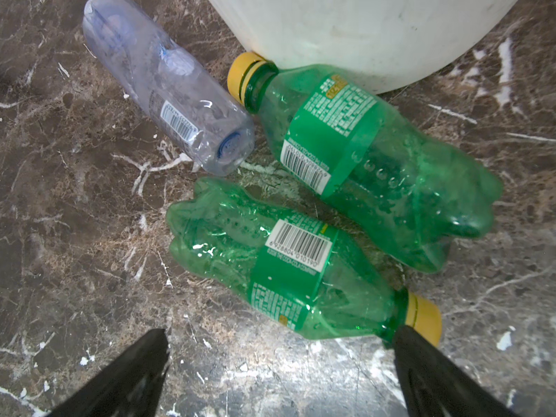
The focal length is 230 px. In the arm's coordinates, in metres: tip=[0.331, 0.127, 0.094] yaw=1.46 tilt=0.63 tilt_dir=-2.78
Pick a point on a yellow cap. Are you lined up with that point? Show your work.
Yellow cap: at (249, 61)
Going straight down, the gripper lands at: (292, 318)
Offset right in the picture ≈ -0.029 m
Offset up in the picture ≈ 0.140 m
Picture right, in the arm's axes = (cos(yaw), sin(yaw)) = (cos(1.46), sin(1.46)) = (0.111, 0.994)
Picture up, in the arm's axes = (-sin(yaw), cos(yaw)) = (-0.994, 0.111)
Move = offset right × picture right + offset up × picture up = -0.029 × (0.111, 0.994) + 0.140 × (-0.994, 0.111) = (-0.142, -0.013) m
Goal = tip + move = (0.331, 0.127) + (-0.142, -0.013) = (0.189, 0.114) m
Distance to move = √((-0.142)² + (-0.013)²) = 0.143 m
Lined up (within 0.02 m)? 0.143 ≥ 0.02, so no
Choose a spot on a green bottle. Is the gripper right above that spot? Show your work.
Green bottle: at (416, 191)
Going straight down, the gripper lands at: (292, 318)
Offset right in the picture ≈ 0.058 m
Offset up in the picture ≈ 0.057 m
Picture right, in the arm's axes = (cos(yaw), sin(yaw)) = (cos(1.46), sin(1.46)) = (0.111, 0.994)
Picture up, in the arm's axes = (-sin(yaw), cos(yaw)) = (-0.994, 0.111)
Move = offset right × picture right + offset up × picture up = 0.058 × (0.111, 0.994) + 0.057 × (-0.994, 0.111) = (-0.050, 0.064) m
Goal = tip + move = (0.331, 0.127) + (-0.050, 0.064) = (0.281, 0.191) m
Distance to move = √((-0.050)² + 0.064²) = 0.081 m
Lined up (within 0.02 m)? 0.081 ≥ 0.02, so no
